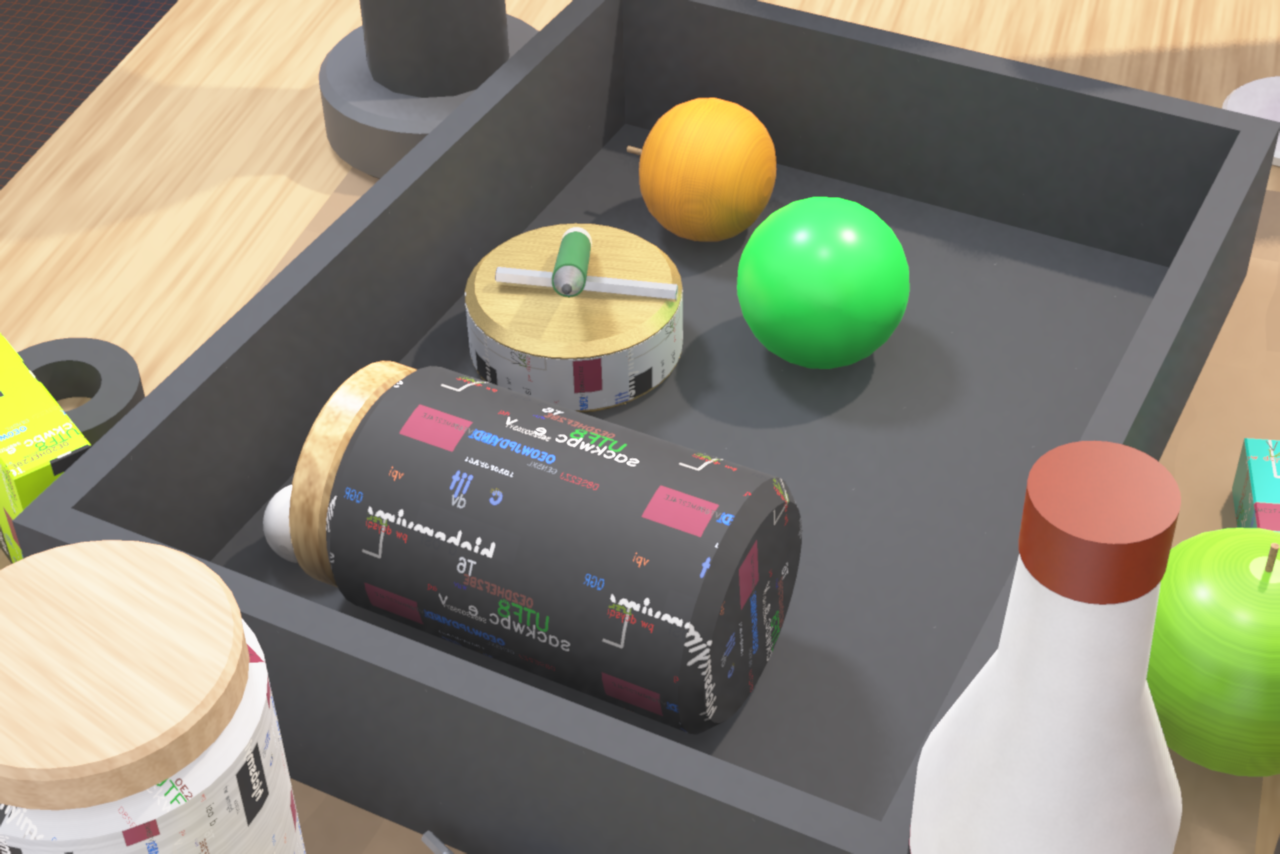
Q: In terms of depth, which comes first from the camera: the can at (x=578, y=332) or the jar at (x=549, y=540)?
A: jar
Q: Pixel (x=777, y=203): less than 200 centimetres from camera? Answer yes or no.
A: yes
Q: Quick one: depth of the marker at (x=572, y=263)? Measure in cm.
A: 68.1
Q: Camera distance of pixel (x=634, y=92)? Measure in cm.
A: 90.3
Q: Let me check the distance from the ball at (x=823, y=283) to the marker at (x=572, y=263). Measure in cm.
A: 10.6
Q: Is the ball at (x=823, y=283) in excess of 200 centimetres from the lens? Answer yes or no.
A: no
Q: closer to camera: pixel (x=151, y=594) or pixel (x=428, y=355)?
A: pixel (x=151, y=594)
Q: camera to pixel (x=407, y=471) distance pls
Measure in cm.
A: 62.2
